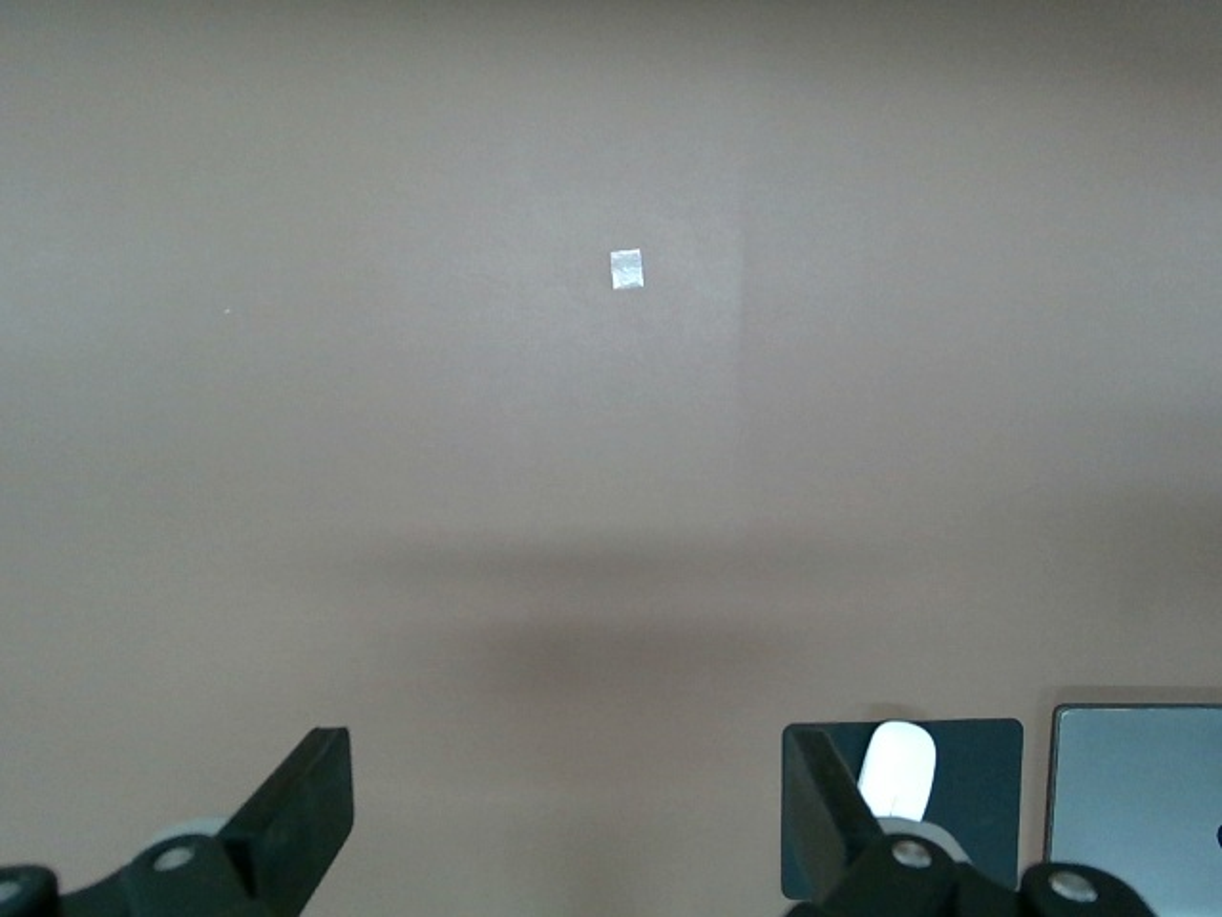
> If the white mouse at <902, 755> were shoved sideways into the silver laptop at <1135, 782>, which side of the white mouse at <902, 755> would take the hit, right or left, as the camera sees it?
right
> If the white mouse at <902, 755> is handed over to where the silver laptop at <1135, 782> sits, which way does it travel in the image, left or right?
right
